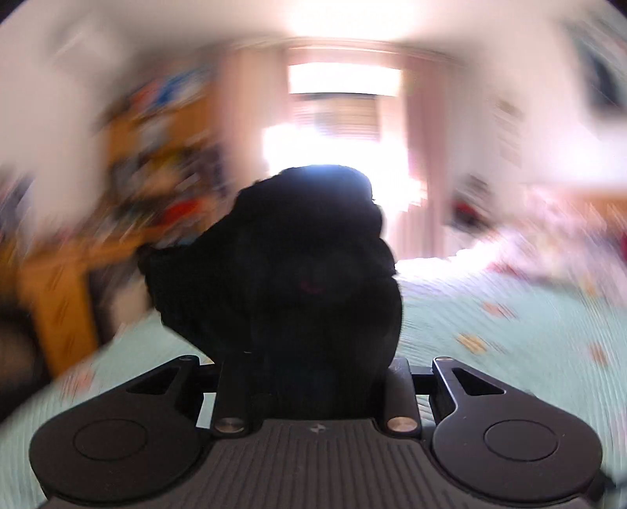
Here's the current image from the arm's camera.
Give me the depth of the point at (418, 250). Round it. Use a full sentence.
The estimated depth of the point at (418, 250) from the camera is 8 ft.
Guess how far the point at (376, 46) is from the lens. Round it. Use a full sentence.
Seen from the camera, the point at (376, 46) lies at a depth of 7 ft.
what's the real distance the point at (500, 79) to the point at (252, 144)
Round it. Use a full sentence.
The point at (252, 144) lies at a distance from the point at (500, 79) of about 8 ft.
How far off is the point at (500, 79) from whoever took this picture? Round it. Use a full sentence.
Judging by eye, the point at (500, 79) is 6 ft from the camera.
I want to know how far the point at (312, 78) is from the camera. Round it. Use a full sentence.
Seen from the camera, the point at (312, 78) lies at a depth of 8 ft.
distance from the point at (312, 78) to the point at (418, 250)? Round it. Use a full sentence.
In the real scene, the point at (312, 78) and the point at (418, 250) are separated by 7 ft, point to point.
